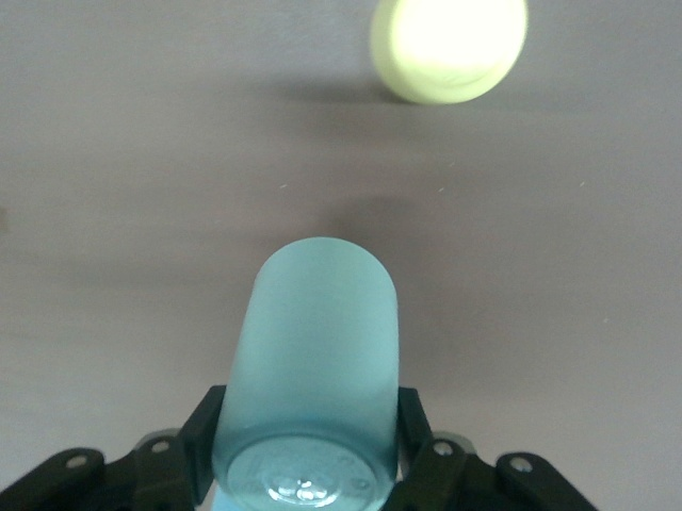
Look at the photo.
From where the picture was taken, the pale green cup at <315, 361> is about 12.3 centimetres away.
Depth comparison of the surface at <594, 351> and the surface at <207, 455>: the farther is the surface at <594, 351>.
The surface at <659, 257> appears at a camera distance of 28.9 centimetres.
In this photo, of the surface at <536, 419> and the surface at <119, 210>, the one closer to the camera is the surface at <119, 210>.
